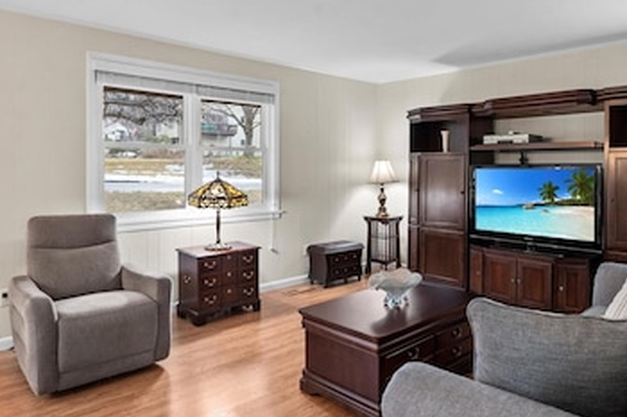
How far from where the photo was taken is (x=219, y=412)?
2655 mm

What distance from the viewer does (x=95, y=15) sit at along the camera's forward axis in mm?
3475

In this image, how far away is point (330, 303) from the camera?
3.06 m

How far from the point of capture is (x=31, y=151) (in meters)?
3.50

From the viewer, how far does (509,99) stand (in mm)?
4528

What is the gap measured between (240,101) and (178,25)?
111 centimetres

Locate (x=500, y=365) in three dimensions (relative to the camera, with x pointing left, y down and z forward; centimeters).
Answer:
(-48, 40, 129)

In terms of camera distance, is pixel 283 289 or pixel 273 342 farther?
pixel 283 289

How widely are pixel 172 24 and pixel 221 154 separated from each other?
1.39m

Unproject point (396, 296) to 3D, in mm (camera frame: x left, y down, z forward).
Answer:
(-493, 508, 2950)

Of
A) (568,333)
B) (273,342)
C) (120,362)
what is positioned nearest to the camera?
(568,333)

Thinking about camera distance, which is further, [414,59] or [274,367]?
[414,59]

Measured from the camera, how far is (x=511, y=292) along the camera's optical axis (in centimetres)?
448

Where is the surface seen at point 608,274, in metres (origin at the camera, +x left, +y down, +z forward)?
(-1.73, 0.38, 2.92)

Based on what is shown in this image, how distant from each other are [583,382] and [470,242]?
3784 mm

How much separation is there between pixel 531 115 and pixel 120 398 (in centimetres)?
423

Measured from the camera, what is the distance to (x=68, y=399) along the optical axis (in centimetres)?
277

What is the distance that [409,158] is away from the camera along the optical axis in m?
5.53

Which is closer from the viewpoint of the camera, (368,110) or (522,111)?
(522,111)

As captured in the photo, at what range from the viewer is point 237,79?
462 centimetres

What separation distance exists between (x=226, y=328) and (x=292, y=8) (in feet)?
8.17

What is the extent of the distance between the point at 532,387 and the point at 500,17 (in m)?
3.05

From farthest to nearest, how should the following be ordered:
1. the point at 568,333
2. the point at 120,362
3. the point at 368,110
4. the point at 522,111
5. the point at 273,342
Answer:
the point at 368,110, the point at 522,111, the point at 273,342, the point at 120,362, the point at 568,333
